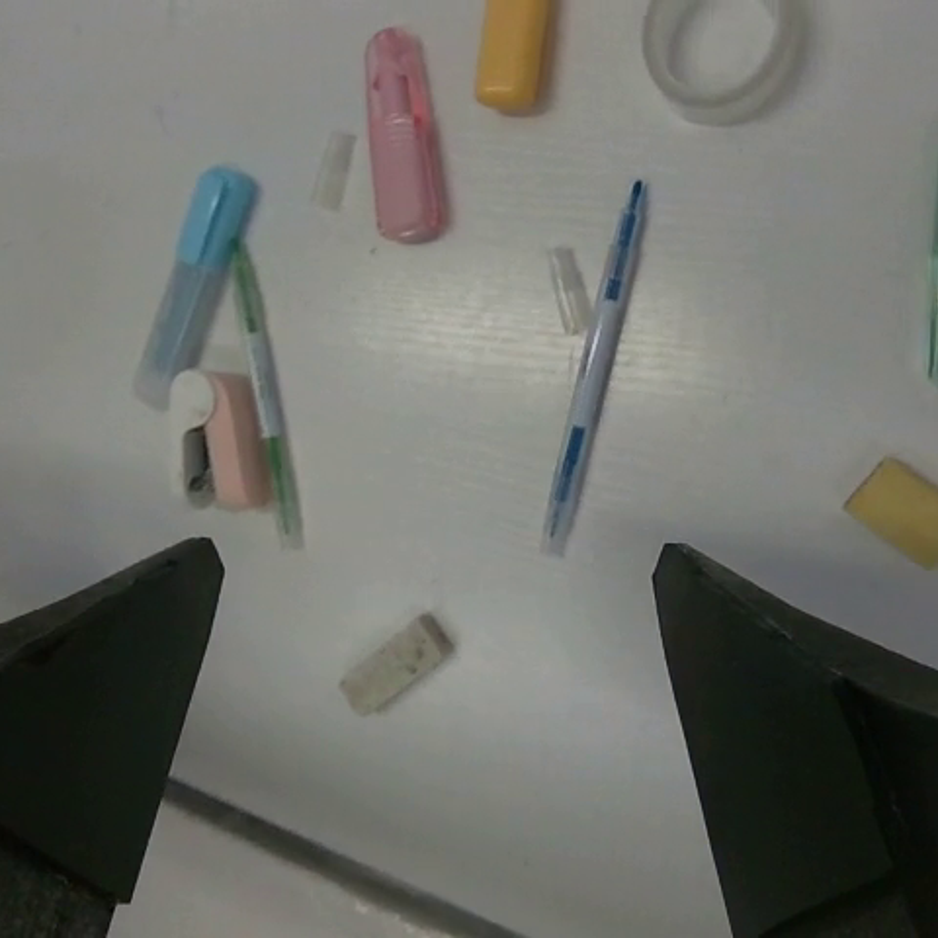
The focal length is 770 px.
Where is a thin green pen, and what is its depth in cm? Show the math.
Location: (253, 323)
Endpoints: (238, 247), (293, 547)
Size in pixels = √((293 - 238)² + (547 - 247)²) = 305 px
Real size ≈ 14.1 cm
Distance from the camera = focal length · real size / size in pixels = 770 · 14.1 / 305 = 35.6 cm
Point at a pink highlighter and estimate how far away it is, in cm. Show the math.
Location: (399, 127)
Endpoints: (369, 138), (435, 132)
Size in pixels = √((435 - 369)² + (138 - 132)²) = 66 px
Real size ≈ 2.8 cm
Distance from the camera = focal length · real size / size in pixels = 770 · 2.8 / 66 = 32.7 cm
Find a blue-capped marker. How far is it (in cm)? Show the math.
Location: (221, 204)
Endpoints: (152, 405), (232, 170)
Size in pixels = √((232 - 152)² + (405 - 170)²) = 248 px
Real size ≈ 11.8 cm
Distance from the camera = focal length · real size / size in pixels = 770 · 11.8 / 248 = 36.6 cm
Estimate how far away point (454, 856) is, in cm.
33.7
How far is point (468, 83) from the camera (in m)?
0.305
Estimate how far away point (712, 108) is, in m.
0.257
